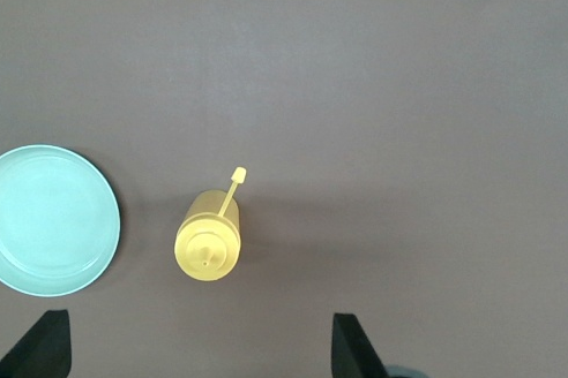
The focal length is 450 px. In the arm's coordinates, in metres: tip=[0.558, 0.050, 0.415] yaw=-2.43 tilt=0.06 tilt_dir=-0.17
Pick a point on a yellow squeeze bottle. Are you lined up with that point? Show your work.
Yellow squeeze bottle: at (207, 248)
Going straight down, the gripper lands at: (235, 185)
Error right in the picture ≈ -0.023 m
Error up in the picture ≈ -0.037 m
Picture right, in the arm's axes = (cos(yaw), sin(yaw)) = (cos(-2.43), sin(-2.43)) = (-0.757, -0.653)
Picture up, in the arm's axes = (-sin(yaw), cos(yaw)) = (0.653, -0.757)
Move = error right * picture right + error up * picture up = -0.023 * (-0.757, -0.653) + (-0.037) * (0.653, -0.757) = (-0.007, 0.043) m
Target = tip + move = (0.558, 0.050) + (-0.007, 0.043) = (0.551, 0.093) m
Distance to move = sqrt((-0.007)^2 + 0.043^2) = 0.044 m
Lined up (within 0.02 m)? 0.044 >= 0.02, so no
